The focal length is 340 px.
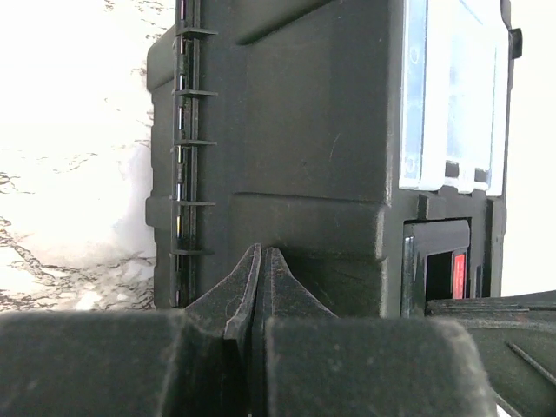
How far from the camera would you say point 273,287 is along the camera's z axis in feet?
0.309

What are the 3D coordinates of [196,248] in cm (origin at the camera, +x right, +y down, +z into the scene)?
(-4.7, 2.0, 19.2)

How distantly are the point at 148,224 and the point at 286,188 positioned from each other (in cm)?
14.9

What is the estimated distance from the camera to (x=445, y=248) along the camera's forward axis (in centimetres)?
17.1

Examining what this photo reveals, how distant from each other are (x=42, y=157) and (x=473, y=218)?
273 millimetres

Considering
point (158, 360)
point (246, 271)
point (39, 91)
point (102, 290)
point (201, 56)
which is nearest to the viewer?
point (158, 360)

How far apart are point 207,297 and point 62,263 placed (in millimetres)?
192

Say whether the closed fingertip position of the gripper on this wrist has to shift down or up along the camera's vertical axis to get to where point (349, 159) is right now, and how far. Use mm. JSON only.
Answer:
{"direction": "up", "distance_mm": 40}

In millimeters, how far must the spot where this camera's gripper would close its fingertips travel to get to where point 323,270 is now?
26

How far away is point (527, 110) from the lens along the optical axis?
67.1 cm

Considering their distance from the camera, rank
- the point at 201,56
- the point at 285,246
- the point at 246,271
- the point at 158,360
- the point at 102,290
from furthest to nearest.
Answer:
1. the point at 102,290
2. the point at 201,56
3. the point at 285,246
4. the point at 246,271
5. the point at 158,360

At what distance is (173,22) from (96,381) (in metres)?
0.310

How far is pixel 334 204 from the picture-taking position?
13.7cm

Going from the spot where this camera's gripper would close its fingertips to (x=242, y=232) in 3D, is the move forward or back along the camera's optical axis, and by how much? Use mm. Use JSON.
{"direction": "forward", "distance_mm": 23}

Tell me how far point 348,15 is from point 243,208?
0.096 metres

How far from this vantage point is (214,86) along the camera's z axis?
7.37 inches

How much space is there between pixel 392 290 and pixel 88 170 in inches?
8.57

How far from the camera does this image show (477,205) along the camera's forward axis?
0.201 metres

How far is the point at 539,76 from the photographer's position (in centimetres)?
65.0

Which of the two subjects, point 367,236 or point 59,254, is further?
point 59,254

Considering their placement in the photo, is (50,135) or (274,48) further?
(50,135)

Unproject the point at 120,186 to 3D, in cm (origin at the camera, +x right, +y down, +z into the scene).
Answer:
(-12.0, -2.0, 25.5)

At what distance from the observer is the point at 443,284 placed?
174mm

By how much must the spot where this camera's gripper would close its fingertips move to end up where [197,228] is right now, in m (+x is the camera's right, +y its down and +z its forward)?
(-0.040, -0.010, 0.043)

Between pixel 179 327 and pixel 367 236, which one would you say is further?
pixel 367 236

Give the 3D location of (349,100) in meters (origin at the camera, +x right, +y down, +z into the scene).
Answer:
(0.028, -0.045, 0.135)

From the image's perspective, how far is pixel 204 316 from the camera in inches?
2.98
